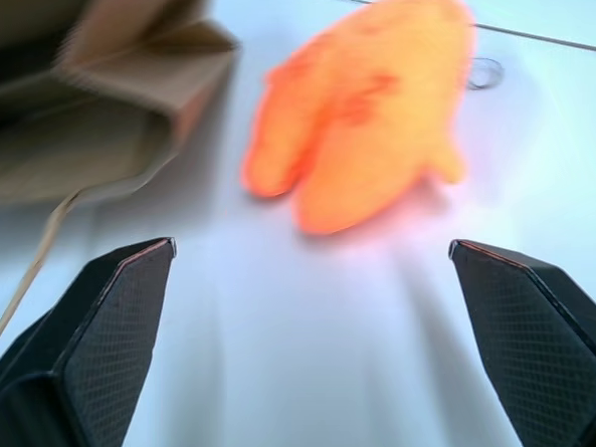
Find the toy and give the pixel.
(371, 107)

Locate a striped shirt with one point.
no striped shirt in this image

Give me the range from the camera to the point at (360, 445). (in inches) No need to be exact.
5 in

